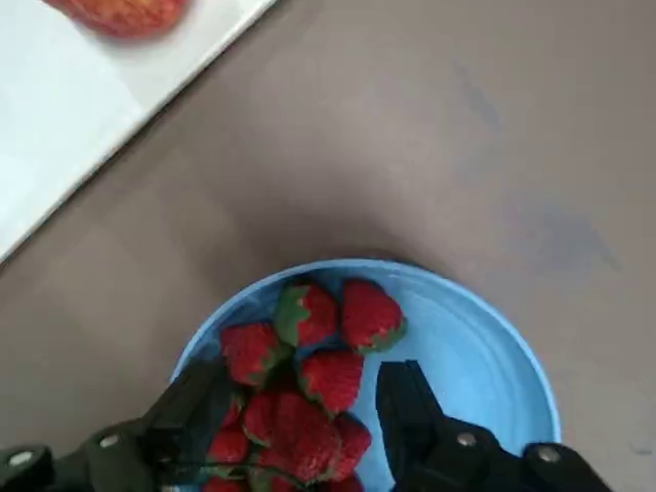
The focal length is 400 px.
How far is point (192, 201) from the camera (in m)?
0.21
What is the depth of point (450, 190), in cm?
19.8
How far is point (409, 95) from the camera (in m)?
0.19
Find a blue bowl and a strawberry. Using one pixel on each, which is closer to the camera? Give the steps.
Blue bowl: pixel (484, 373), depth ≈ 20.7 cm
Strawberry: pixel (372, 317), depth ≈ 18.2 cm
Comparison: 18.2 < 20.7
Answer: strawberry
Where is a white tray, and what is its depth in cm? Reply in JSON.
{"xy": [78, 91], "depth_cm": 20.0}
